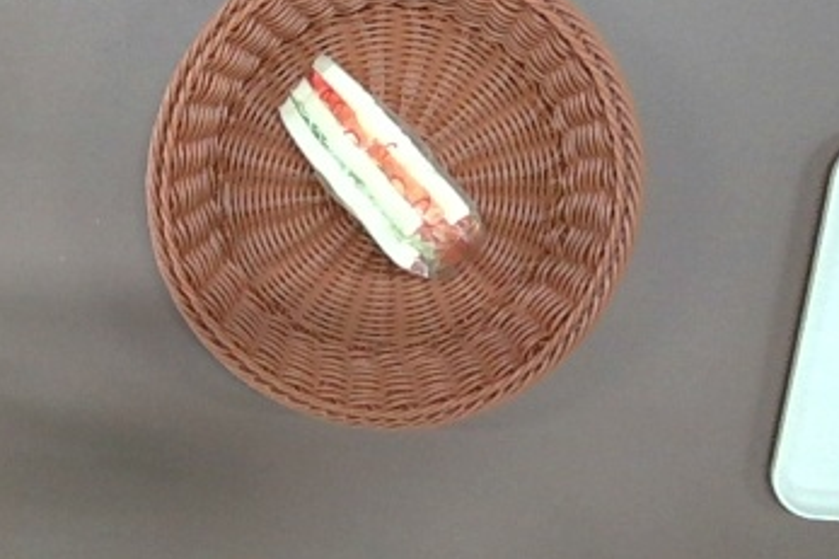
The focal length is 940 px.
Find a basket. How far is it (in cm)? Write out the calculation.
Pixel: (475, 52)
Edge pixels: (148, 181), (639, 181)
Apparent size = 639 - 148 = 491 px
Real size: about 28.9 cm
Distance = focal length * real size / apparent size = 940 * 28.9 / 491 = 55.3 cm
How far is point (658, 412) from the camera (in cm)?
63.9
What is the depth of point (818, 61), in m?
0.58
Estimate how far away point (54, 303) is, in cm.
63.9
